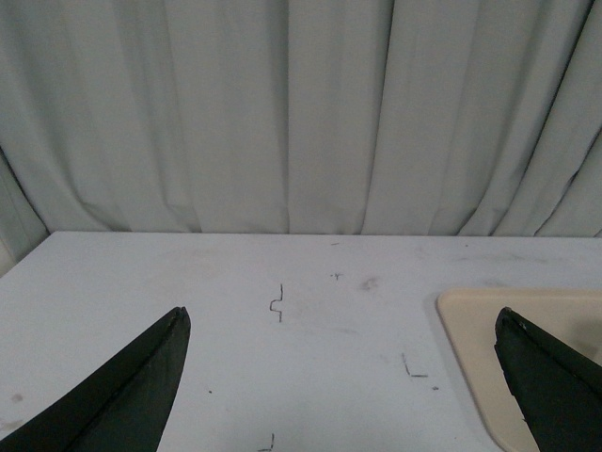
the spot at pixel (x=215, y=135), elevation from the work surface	17.5 cm
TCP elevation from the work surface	25.5 cm
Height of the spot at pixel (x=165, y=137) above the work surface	16.8 cm
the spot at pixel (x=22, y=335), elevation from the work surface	0.0 cm
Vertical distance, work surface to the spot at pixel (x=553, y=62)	26.8 cm
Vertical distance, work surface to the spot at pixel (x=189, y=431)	0.0 cm
